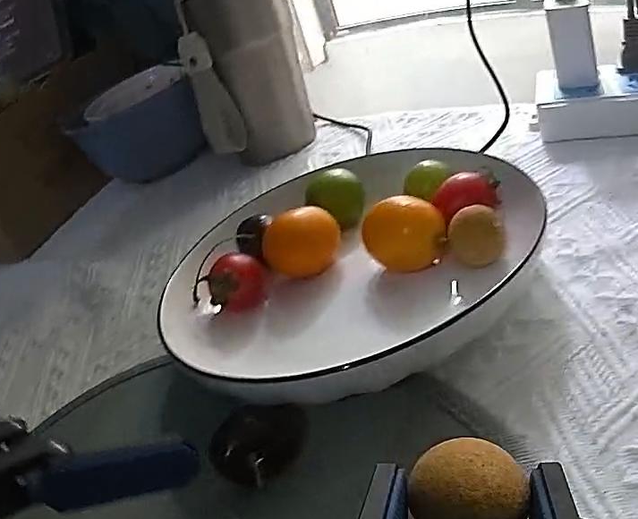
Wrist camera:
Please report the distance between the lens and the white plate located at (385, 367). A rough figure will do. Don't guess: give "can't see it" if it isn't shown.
17 cm.
